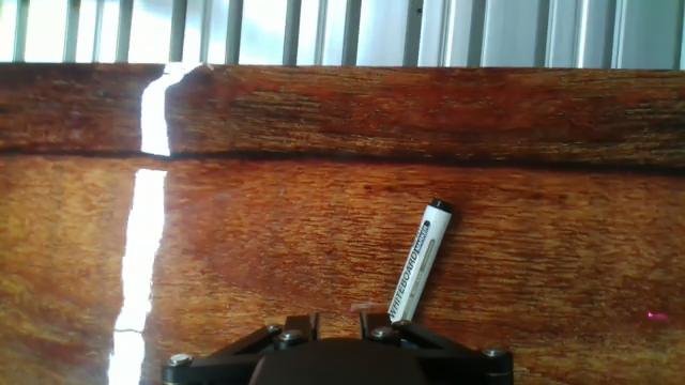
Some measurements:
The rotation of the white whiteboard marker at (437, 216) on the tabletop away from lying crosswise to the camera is 69°.
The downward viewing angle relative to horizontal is 82°.
